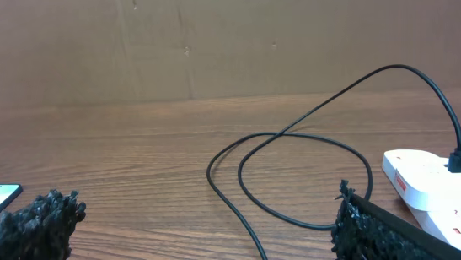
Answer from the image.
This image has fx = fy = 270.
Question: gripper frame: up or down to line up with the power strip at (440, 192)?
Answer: Move down.

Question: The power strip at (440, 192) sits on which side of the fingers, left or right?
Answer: Confirmed: right.

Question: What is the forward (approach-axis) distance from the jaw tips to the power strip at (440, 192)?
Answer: Something like 12.9 cm.

